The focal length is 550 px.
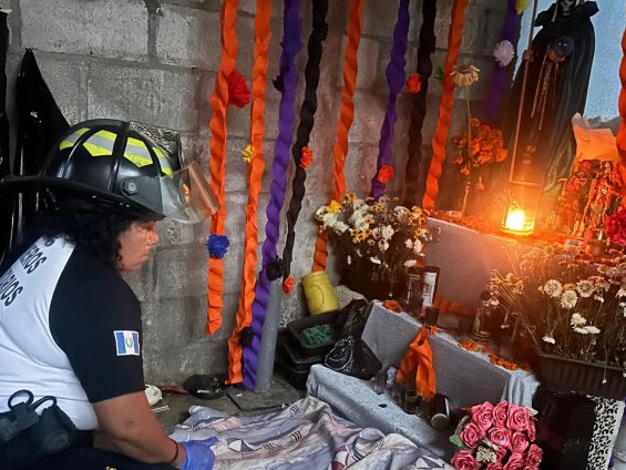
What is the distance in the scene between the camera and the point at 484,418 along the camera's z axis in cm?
233

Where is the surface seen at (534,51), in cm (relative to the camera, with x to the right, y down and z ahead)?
(134, -111, 336)

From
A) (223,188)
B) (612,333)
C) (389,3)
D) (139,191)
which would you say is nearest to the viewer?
(139,191)

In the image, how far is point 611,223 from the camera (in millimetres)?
2469

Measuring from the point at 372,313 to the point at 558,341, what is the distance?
3.70ft

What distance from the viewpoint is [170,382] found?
327cm

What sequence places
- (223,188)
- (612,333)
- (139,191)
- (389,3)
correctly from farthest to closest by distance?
(389,3) → (223,188) → (612,333) → (139,191)

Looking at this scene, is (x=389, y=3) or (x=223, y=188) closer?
(x=223, y=188)

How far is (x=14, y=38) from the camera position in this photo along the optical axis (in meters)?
2.41

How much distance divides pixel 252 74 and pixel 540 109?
5.75ft

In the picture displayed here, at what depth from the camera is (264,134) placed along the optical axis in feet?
10.7

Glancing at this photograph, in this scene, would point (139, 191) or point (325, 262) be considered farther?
point (325, 262)

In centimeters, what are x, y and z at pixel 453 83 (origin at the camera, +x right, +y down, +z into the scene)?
(89, -96, 351)

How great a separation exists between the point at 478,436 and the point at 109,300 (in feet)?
5.57

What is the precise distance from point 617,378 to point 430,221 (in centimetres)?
133

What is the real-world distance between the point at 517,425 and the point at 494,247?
0.98 m

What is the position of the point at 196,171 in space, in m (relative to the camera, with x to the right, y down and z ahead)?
(-0.38, -0.21, 1.79)

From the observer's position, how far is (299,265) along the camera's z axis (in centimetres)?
367

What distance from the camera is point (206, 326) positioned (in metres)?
3.33

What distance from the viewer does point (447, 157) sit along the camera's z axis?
13.0ft

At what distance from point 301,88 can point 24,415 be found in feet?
8.09

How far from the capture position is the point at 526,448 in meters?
2.30
